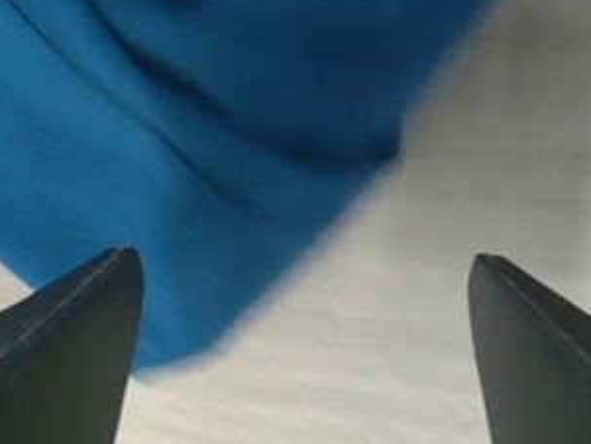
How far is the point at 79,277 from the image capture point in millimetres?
125

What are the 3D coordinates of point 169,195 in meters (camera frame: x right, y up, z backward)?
(-0.030, 0.006, -0.184)

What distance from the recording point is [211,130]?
0.176 meters

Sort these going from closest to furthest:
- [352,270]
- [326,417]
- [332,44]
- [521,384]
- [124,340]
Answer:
1. [521,384]
2. [124,340]
3. [332,44]
4. [352,270]
5. [326,417]

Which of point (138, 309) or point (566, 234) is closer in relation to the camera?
point (138, 309)

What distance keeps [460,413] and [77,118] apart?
12.3 cm

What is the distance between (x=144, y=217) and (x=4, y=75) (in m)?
0.050

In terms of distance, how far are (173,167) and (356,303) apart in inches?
2.30

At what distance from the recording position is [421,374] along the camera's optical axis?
201 millimetres

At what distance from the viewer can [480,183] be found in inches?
6.88

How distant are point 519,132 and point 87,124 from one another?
0.102m

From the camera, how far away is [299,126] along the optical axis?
0.565ft

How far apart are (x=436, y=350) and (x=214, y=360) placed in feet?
0.215

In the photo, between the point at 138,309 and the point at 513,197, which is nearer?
the point at 138,309

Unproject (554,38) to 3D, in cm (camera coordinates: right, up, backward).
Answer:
(5.4, 3.8, -15.6)

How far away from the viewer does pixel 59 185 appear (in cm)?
19.6

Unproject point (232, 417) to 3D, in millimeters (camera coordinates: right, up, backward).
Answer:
(-18, -57, -230)

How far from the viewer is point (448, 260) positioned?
0.185 m

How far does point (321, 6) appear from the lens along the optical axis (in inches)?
6.37

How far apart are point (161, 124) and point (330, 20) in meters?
0.046

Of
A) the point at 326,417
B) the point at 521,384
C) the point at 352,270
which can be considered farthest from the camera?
the point at 326,417

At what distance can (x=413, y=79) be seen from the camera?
164 mm

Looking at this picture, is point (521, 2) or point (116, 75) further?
point (116, 75)
